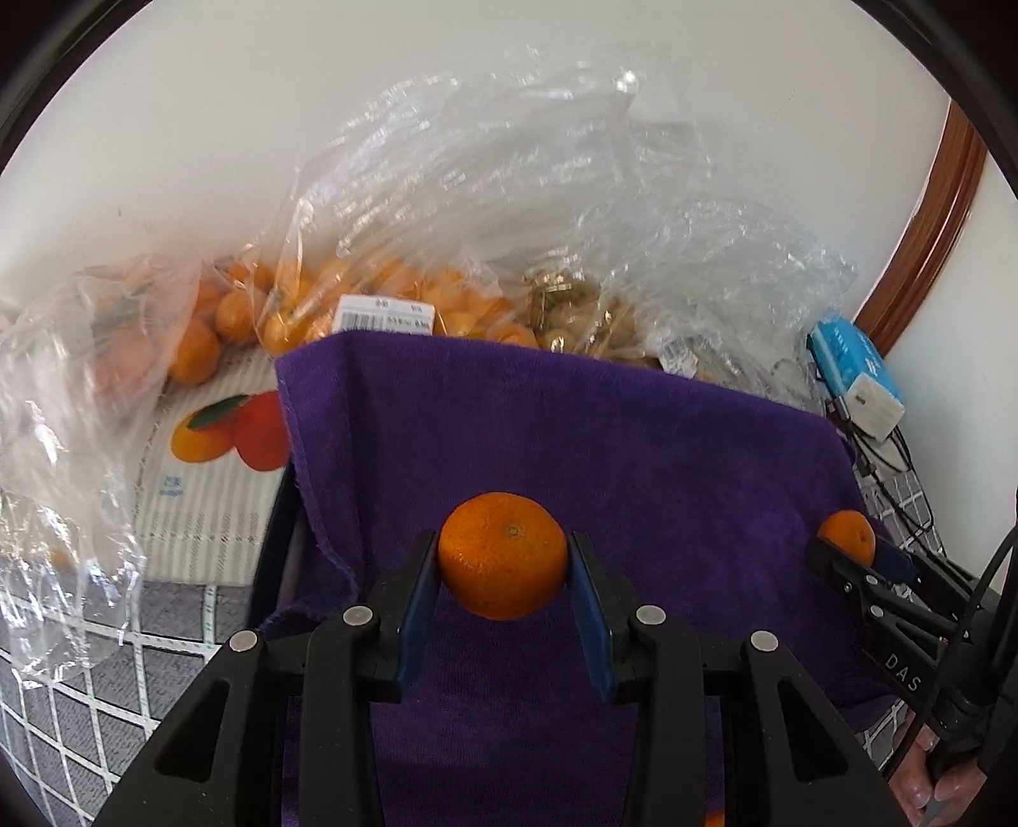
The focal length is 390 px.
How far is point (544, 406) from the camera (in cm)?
19.3
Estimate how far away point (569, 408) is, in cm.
19.6
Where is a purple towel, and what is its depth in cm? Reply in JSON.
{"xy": [698, 489], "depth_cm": 19.6}
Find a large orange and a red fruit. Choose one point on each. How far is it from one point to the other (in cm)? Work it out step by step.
Large orange: pixel (503, 558), depth ~ 9.8 cm
Red fruit: pixel (259, 432), depth ~ 17.8 cm
Offset across the image ~ 13.3 cm
Depth offset = 17.8 - 9.8 = 8.0 cm
Total distance = sqrt(offset across the image**2 + depth offset**2) = sqrt(13.3**2 + 8.0**2) = 15.5 cm
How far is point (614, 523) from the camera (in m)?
0.176
